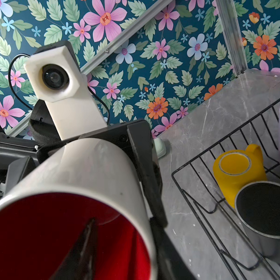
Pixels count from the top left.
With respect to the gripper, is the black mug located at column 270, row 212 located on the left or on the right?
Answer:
I'd say right.
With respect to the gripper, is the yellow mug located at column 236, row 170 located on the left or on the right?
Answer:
I'd say right.
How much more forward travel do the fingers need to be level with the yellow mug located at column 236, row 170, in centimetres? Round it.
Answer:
16cm more.
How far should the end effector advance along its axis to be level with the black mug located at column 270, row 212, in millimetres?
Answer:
Still 87mm.
